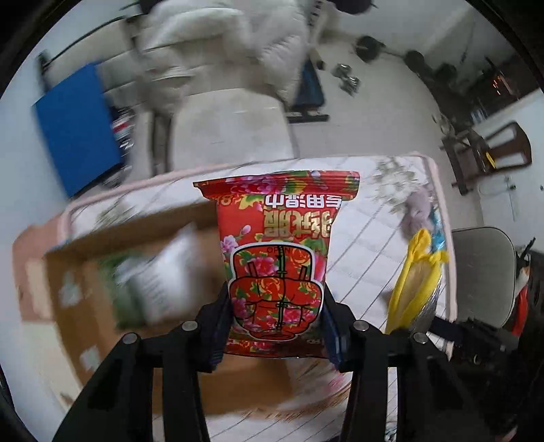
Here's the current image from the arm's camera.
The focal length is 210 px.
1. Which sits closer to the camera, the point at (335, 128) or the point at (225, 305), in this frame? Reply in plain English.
Should be the point at (225, 305).
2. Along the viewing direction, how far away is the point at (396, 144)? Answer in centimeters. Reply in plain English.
Looks like 127.2 centimeters.
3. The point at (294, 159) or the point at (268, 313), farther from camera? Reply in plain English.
The point at (294, 159) is farther.
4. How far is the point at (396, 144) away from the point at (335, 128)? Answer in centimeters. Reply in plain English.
approx 53.3 centimeters
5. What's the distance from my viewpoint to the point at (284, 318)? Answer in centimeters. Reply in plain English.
9.4 centimeters or so.
